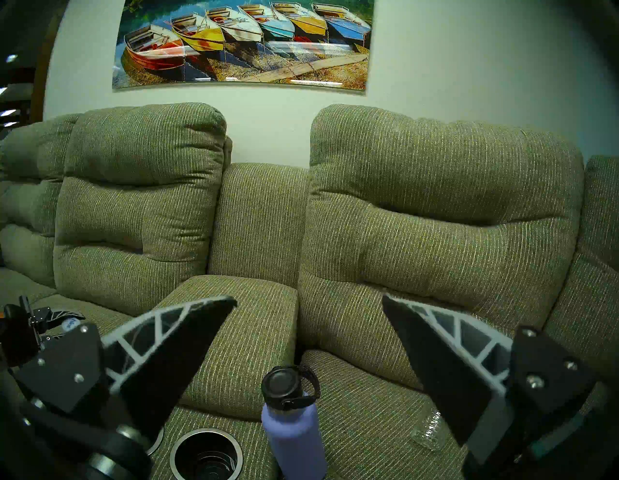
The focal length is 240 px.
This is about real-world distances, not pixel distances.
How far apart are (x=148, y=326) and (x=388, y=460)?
0.488 m

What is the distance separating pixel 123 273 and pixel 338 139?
0.714 meters

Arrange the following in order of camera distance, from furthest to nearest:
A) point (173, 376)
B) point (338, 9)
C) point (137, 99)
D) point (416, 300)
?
point (137, 99), point (338, 9), point (416, 300), point (173, 376)

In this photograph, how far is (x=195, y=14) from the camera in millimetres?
812

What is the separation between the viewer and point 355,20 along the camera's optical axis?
0.790 meters

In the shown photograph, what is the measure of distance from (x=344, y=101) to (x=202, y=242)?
75.1 centimetres

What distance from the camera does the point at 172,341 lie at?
0.073m

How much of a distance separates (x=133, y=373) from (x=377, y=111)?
68.6cm

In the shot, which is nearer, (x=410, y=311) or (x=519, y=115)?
(x=410, y=311)

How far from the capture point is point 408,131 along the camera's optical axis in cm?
53.2

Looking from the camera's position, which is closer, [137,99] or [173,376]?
[173,376]

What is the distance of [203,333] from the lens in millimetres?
90

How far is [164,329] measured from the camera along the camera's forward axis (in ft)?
0.242

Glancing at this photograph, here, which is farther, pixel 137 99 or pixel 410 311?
pixel 137 99

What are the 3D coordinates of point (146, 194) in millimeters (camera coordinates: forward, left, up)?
(655, 474, 124)

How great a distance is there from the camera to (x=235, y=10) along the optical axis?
803 mm

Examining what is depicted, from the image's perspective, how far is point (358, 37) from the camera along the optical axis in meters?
0.813

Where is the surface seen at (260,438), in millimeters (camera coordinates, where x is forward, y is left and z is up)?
(323, 71, -316)

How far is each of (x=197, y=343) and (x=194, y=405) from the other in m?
0.387

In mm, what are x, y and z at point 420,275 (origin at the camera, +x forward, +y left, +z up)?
(520, -261, -90)

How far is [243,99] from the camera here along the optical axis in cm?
92.9

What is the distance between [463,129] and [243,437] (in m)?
0.751

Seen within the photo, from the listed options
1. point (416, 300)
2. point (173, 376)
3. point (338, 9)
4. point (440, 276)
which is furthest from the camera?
point (338, 9)
